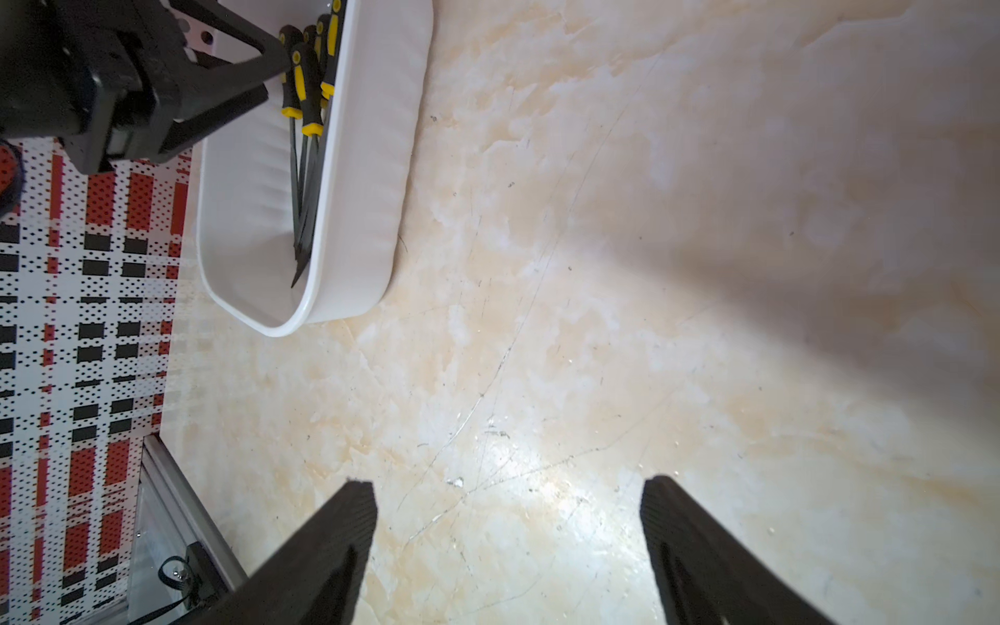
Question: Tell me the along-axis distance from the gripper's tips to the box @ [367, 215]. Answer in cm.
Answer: Around 14.9 centimetres.

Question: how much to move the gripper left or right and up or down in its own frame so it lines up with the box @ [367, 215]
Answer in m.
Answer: Left 0.084 metres, then up 0.040 metres.

